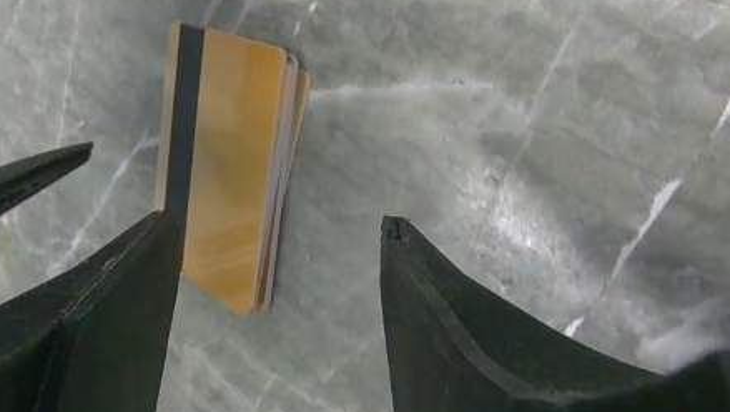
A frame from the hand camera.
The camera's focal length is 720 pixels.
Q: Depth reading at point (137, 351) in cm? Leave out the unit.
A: 11.2
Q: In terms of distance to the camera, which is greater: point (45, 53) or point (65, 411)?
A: point (45, 53)
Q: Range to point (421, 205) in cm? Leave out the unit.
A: 19.7
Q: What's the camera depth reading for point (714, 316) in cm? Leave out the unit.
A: 15.8
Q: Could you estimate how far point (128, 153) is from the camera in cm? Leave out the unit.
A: 27.6
